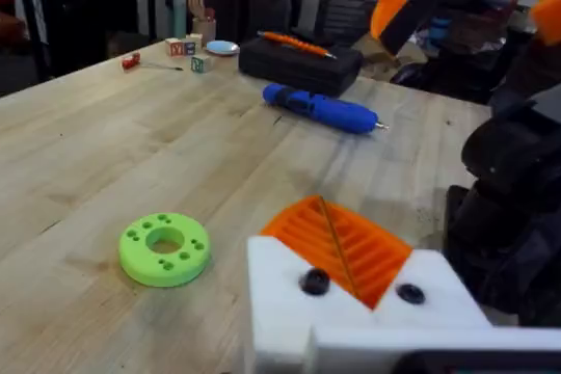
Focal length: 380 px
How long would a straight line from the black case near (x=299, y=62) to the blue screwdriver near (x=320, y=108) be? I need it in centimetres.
Roughly 15.4 centimetres
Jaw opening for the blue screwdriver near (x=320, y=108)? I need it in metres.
Roughly 0.046 metres
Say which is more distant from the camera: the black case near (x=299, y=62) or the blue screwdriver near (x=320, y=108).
The black case
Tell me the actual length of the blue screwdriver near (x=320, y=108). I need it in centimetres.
Roughly 23.0 centimetres
